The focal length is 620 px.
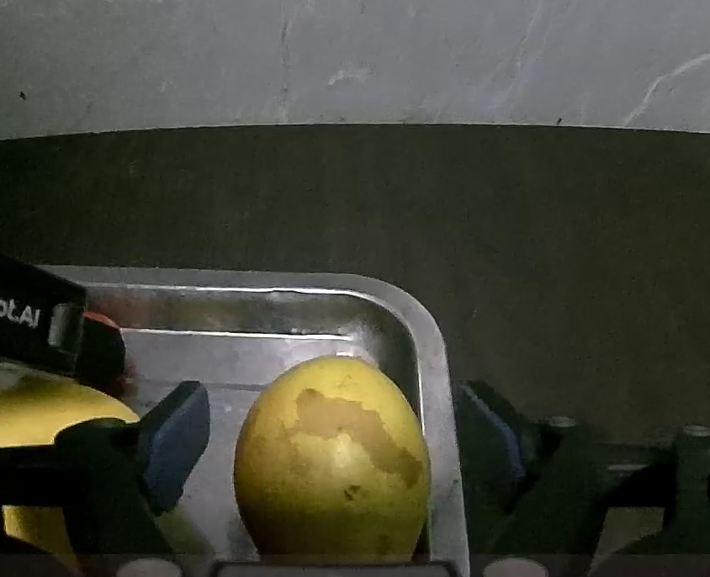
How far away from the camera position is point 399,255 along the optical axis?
0.254 meters

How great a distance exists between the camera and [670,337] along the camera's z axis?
0.223 metres

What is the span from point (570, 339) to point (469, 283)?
4.6 centimetres

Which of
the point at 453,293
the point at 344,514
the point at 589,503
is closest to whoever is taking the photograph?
the point at 589,503

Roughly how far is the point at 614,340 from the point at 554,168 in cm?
11.0

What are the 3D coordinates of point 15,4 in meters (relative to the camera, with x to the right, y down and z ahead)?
(-0.177, -0.145, 0.262)

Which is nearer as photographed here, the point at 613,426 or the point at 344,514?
the point at 344,514

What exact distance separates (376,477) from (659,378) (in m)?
0.145

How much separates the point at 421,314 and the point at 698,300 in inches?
5.00

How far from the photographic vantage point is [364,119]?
32.7 cm

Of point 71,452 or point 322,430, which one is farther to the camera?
point 322,430

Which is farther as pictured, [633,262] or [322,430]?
[633,262]

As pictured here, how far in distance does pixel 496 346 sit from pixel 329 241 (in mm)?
84

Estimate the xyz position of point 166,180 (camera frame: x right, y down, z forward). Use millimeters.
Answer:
(-91, -51, 285)

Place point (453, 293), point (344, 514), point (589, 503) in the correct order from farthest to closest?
1. point (453, 293)
2. point (344, 514)
3. point (589, 503)

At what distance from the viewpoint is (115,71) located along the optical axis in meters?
0.296

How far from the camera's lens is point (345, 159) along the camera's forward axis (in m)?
0.299

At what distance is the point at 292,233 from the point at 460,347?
0.089m

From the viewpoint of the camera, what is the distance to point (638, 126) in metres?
0.329

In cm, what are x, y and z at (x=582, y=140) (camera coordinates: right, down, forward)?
(12.6, -7.9, 31.6)

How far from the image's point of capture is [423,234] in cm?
26.3

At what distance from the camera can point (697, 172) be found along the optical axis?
0.299 m

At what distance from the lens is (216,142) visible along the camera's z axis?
0.308m
